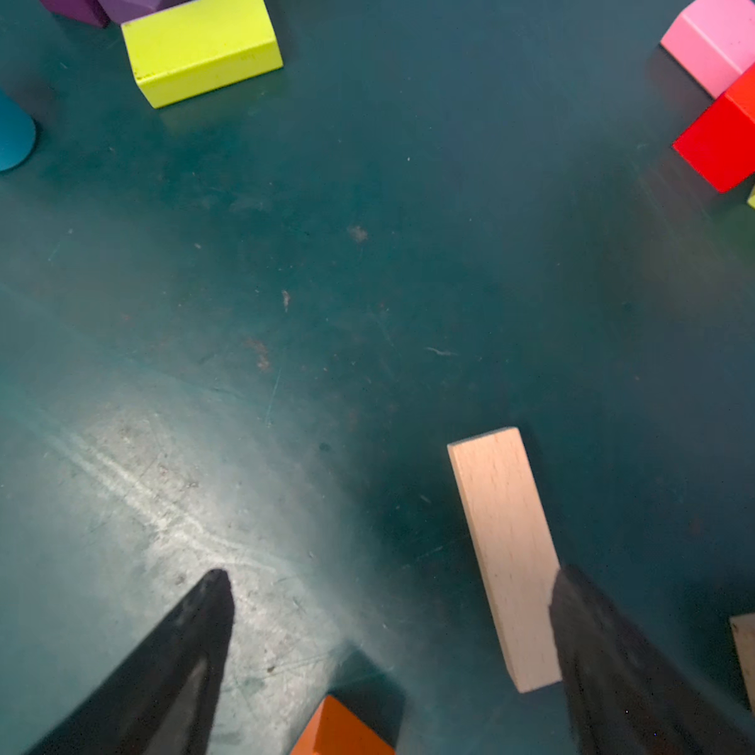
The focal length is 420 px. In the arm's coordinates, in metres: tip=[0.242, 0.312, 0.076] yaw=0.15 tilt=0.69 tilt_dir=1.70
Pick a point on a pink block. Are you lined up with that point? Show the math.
Pink block: pixel (723, 33)
Where the gripper would land if it went straight down: (380, 542)
Error right in the image ≈ 0.145 m
Error up in the image ≈ 0.198 m
Image right, in the arm's axes = (cos(yaw), sin(yaw)) = (cos(0.15), sin(0.15)) = (0.989, 0.149)
Image up, in the arm's axes = (-sin(yaw), cos(yaw)) = (-0.149, 0.989)
Move = error right · image right + error up · image up = 0.145 · (0.989, 0.149) + 0.198 · (-0.149, 0.989) = (0.114, 0.217) m
New position = tip + move = (0.242, 0.312) + (0.114, 0.217) = (0.356, 0.529) m
Distance to move = √(0.114² + 0.217²) = 0.245 m
Lined up (within 0.02 m)? 0.245 ≥ 0.02, so no
